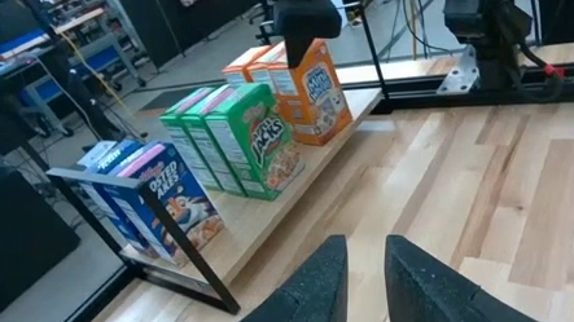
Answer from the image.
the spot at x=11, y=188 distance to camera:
93 in
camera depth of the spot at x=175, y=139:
22 in
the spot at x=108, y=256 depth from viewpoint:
93 in
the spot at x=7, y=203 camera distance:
92 in
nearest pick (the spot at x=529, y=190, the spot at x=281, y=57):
The spot at x=529, y=190
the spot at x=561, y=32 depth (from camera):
34 in
